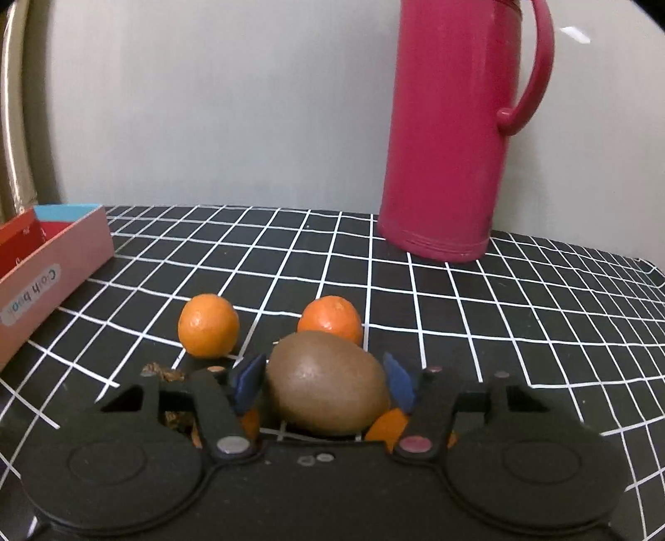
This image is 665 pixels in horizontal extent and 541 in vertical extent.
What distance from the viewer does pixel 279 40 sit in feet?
0.983

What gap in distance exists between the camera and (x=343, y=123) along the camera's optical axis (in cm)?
35.2

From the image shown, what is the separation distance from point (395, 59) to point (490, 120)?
0.532 feet

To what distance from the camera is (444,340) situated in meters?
0.205

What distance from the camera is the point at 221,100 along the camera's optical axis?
349 millimetres

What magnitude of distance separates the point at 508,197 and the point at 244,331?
1.259 feet

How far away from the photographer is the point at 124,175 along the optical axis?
0.422 metres

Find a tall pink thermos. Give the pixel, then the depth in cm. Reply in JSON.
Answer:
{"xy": [456, 125], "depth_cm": 22.9}

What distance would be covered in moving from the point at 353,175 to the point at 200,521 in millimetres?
397

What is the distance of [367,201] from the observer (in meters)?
0.400

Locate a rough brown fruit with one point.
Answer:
[166, 375]

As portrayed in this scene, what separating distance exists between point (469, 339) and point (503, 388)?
0.141m

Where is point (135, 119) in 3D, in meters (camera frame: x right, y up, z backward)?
(-0.296, 0.254, -0.368)

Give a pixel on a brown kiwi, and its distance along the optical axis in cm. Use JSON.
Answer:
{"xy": [328, 383], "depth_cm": 12.8}

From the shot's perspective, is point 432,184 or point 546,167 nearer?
point 432,184

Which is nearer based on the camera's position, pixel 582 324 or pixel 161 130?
pixel 582 324

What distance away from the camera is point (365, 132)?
0.354 meters

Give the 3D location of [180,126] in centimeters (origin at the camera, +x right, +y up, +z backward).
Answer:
(-20.9, 22.5, -37.2)

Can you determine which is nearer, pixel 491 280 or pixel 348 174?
pixel 491 280

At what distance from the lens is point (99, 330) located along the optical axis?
0.189 metres
